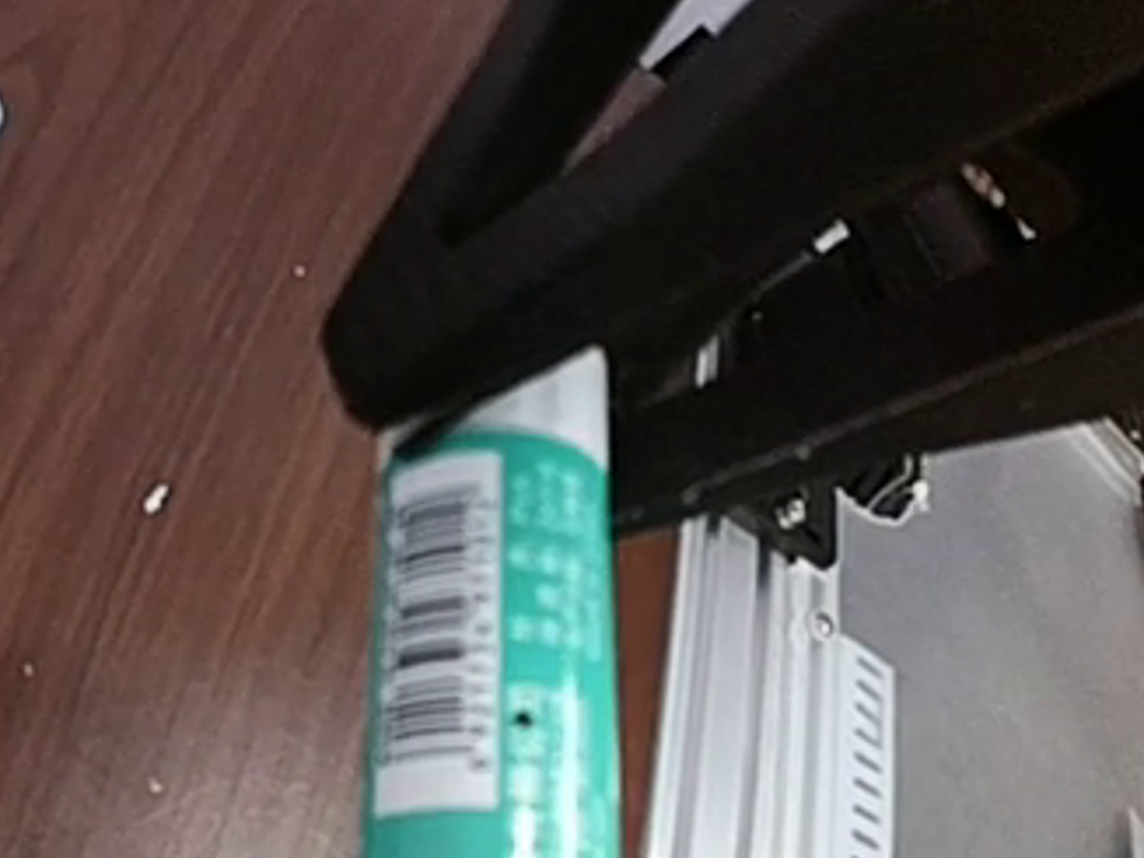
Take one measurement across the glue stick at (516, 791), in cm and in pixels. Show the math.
True span ~ 1.8 cm
Edges: (365, 791), (617, 791)
Span in the image = 617 - 365 = 252 px
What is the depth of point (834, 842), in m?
0.403
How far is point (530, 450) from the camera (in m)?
0.092
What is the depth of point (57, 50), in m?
0.350
